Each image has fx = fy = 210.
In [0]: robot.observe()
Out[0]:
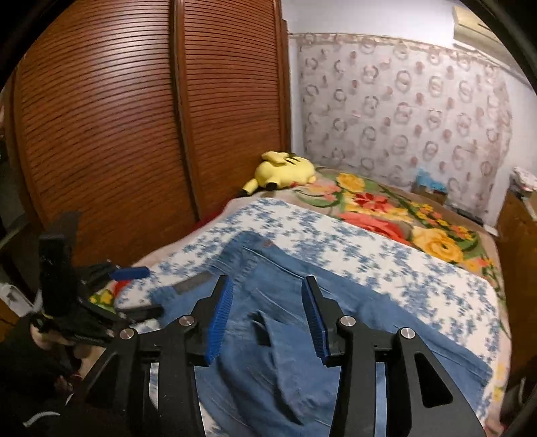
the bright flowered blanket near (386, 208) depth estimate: 1.045 meters
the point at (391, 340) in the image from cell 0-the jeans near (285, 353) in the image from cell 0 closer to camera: The point at (391, 340) in the image from cell 0
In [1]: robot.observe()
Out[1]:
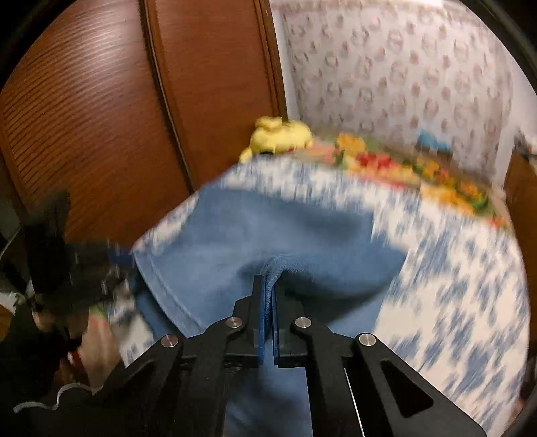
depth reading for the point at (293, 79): 1.733 meters
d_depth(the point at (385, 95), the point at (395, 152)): 0.264 meters
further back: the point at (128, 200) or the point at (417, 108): The point at (417, 108)
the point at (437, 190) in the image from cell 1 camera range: 0.772 meters
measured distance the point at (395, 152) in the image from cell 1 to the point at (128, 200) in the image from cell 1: 1.455 meters
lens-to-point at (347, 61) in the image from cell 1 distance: 1.320 meters
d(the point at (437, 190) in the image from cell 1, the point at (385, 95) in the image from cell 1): 1.180 meters
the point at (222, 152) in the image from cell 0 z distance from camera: 0.922 meters
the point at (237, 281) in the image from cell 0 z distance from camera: 0.366 meters
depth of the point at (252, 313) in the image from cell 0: 0.305 meters
